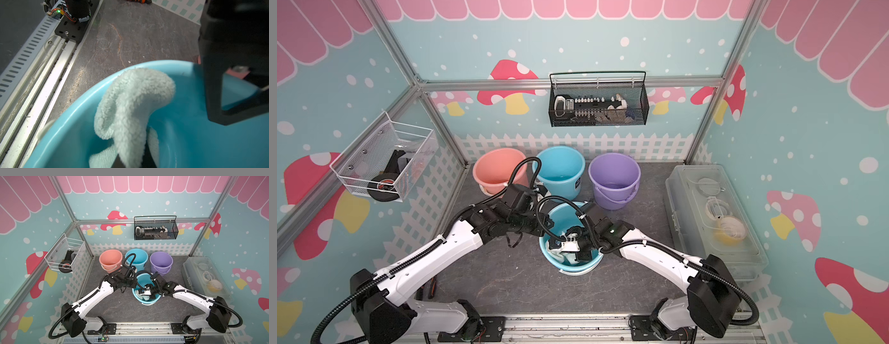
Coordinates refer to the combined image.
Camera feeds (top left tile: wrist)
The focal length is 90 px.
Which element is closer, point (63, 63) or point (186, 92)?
point (186, 92)

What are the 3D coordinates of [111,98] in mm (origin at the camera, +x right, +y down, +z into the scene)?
(-16, 11, 68)

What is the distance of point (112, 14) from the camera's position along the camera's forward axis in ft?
1.216

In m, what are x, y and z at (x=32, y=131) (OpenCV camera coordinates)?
(-0.215, 0.098, 0.201)

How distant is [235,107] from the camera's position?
0.263 feet

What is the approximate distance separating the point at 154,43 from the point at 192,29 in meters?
0.275

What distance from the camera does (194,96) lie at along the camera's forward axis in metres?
0.094

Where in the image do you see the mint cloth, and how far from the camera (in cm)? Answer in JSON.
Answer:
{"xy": [130, 105], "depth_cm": 5.8}

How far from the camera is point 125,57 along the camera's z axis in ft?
1.065

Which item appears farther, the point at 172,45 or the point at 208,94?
the point at 172,45

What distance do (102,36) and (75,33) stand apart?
82 mm

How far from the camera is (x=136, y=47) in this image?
35.2 centimetres

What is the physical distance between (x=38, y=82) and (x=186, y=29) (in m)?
0.619

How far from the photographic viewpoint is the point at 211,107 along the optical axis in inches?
3.24

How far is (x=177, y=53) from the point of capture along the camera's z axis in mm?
405

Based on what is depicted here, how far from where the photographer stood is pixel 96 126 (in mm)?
75

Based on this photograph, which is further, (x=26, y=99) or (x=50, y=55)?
(x=50, y=55)

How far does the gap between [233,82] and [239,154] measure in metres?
0.081
